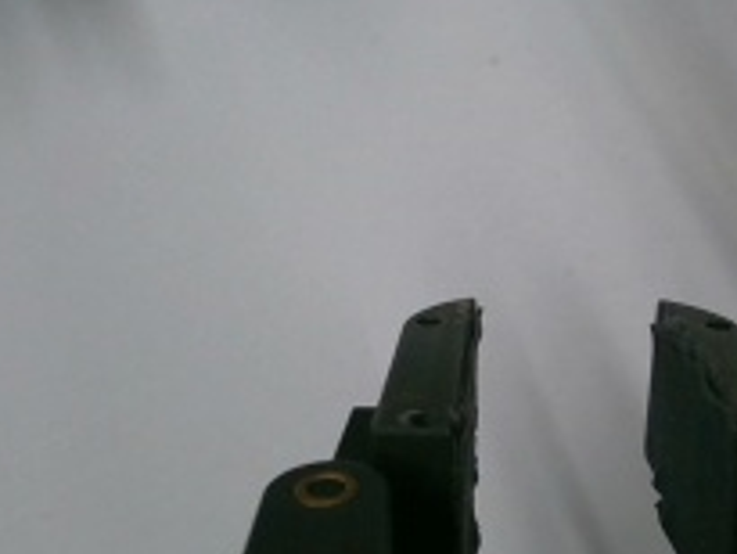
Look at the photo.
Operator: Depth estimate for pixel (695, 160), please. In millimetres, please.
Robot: 154
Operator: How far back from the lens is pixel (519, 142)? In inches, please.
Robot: 6.5
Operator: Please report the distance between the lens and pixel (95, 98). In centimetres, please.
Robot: 19.8
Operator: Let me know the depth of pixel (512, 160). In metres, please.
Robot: 0.165
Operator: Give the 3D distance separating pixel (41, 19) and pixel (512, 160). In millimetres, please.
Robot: 127
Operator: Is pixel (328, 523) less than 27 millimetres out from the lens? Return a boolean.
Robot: false
